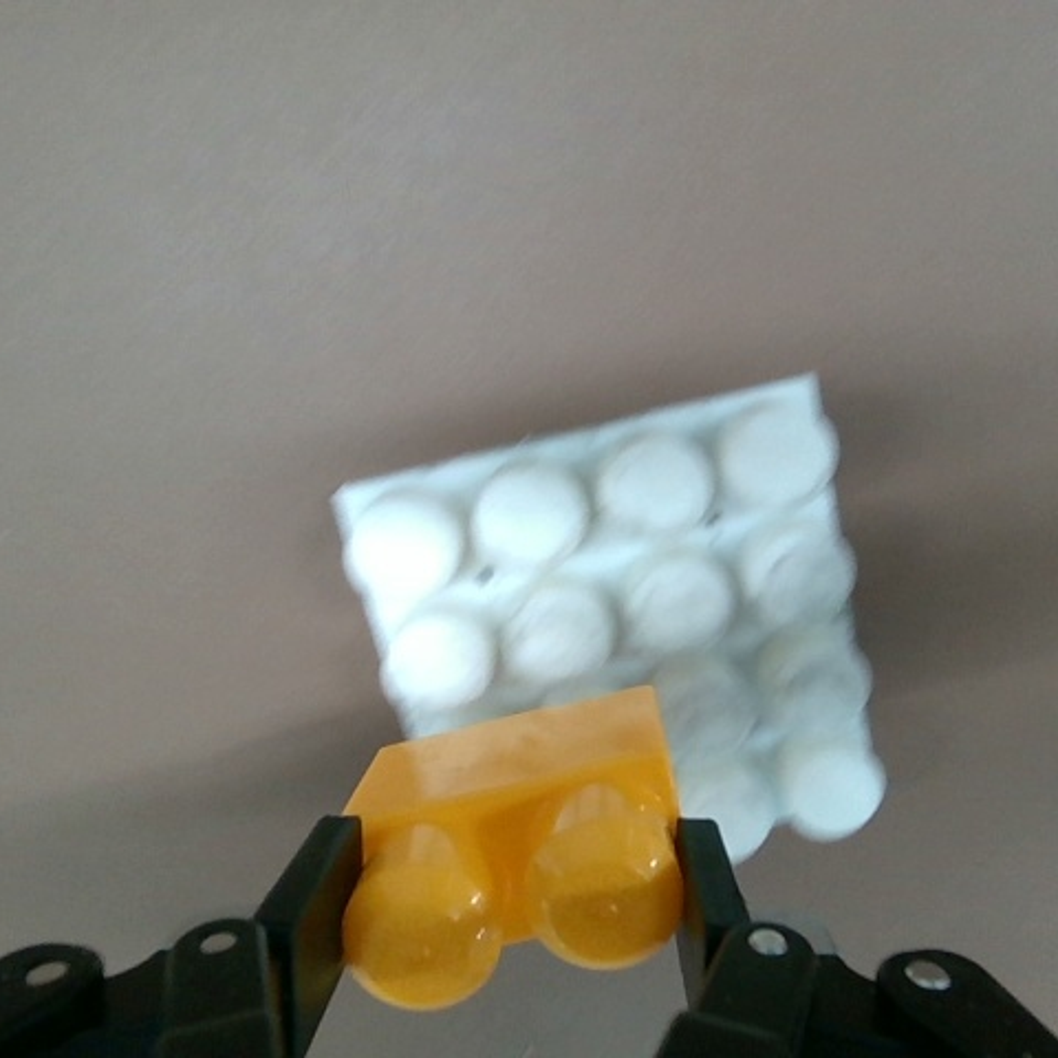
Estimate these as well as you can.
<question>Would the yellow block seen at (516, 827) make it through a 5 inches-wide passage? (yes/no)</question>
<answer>Yes</answer>
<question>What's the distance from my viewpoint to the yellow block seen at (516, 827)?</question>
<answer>~157 millimeters</answer>
